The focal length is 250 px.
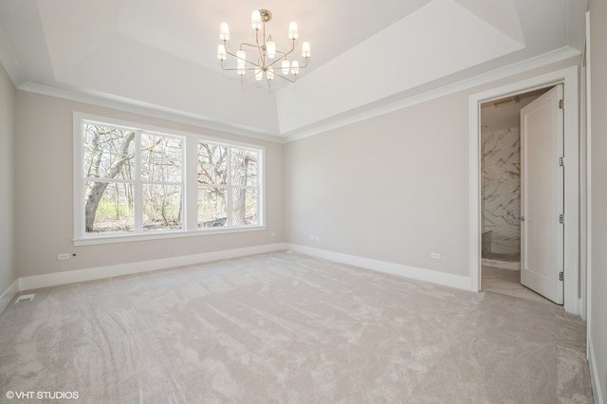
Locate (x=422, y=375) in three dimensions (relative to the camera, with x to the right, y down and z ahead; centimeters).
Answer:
(80, 117, 171)

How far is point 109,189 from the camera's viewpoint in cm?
416

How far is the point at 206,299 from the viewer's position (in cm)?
310

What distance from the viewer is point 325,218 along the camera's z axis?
5328mm

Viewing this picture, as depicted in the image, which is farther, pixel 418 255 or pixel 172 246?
pixel 172 246

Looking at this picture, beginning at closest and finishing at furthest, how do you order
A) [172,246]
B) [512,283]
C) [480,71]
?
1. [480,71]
2. [512,283]
3. [172,246]

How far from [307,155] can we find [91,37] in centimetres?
388

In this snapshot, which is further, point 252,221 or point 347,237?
point 252,221

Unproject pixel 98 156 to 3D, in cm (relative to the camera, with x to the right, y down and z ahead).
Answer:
(-330, -72, 408)

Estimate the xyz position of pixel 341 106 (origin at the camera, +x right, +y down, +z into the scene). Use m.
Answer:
(0.66, -1.64, 4.38)

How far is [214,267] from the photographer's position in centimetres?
455

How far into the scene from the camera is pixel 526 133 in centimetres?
342

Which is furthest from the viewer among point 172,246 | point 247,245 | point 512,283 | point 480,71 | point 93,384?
point 247,245

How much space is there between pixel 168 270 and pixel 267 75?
3576mm

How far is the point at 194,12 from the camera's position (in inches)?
118

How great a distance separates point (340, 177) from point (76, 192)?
430cm

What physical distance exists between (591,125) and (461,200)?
5.60 ft

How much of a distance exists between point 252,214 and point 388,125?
3.54 meters

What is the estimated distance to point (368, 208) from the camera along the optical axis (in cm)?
454

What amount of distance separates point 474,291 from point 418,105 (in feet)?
8.92

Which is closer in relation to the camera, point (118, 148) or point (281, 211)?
point (118, 148)

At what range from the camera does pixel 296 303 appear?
294 centimetres

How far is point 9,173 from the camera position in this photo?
3113 millimetres
